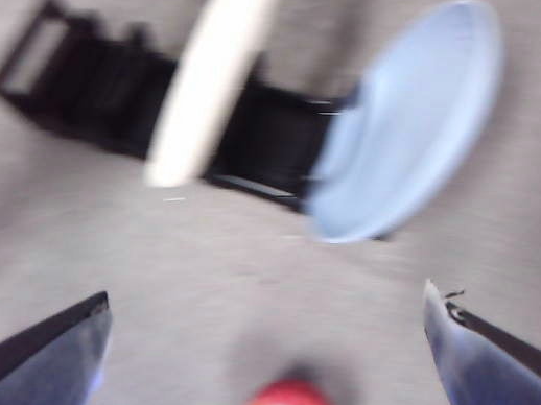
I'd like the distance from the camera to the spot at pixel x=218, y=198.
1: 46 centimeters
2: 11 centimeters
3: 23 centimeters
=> 1: 46 centimeters
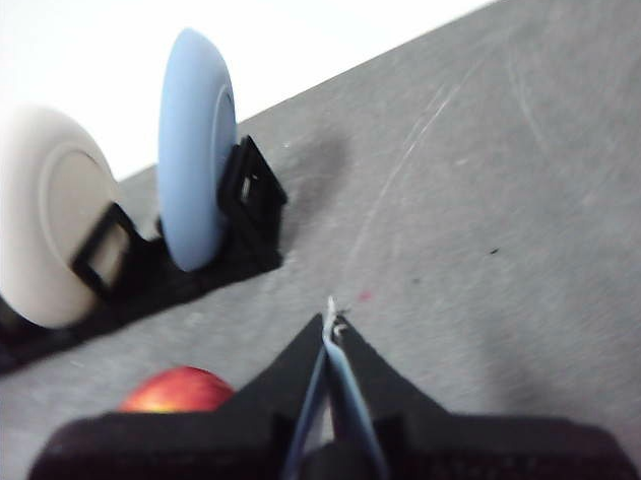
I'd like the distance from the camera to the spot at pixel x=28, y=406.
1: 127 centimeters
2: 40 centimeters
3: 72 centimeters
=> 2: 40 centimeters
